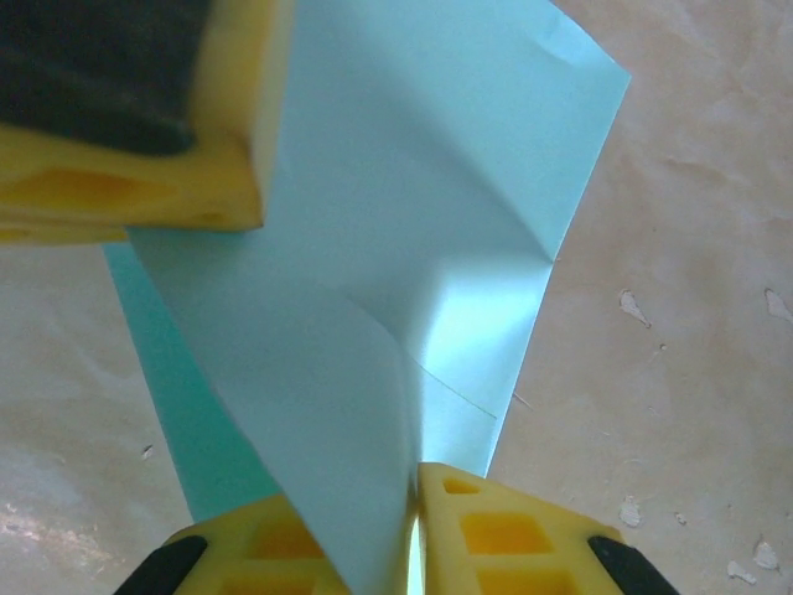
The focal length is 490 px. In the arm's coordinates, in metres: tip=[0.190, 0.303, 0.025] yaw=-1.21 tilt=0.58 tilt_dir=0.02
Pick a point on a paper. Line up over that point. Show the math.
Paper: at (356, 331)
Going straight down, the gripper lands at: (380, 463)
Offset right in the picture ≈ -0.006 m
Offset up in the picture ≈ 0.030 m
Picture right, in the arm's axes = (cos(yaw), sin(yaw)) = (cos(-1.21), sin(-1.21)) = (0.353, -0.936)
Picture up, in the arm's axes = (-sin(yaw), cos(yaw)) = (0.936, 0.353)
Move = offset right × picture right + offset up × picture up = -0.006 × (0.353, -0.936) + 0.030 × (0.936, 0.353) = (0.026, 0.016) m
New position = tip + move = (0.190, 0.303) + (0.026, 0.016) = (0.216, 0.319) m
Distance to move = √(0.026² + 0.016²) = 0.031 m
Lined up already (within 0.02 m)? 0.031 ≥ 0.02, so no
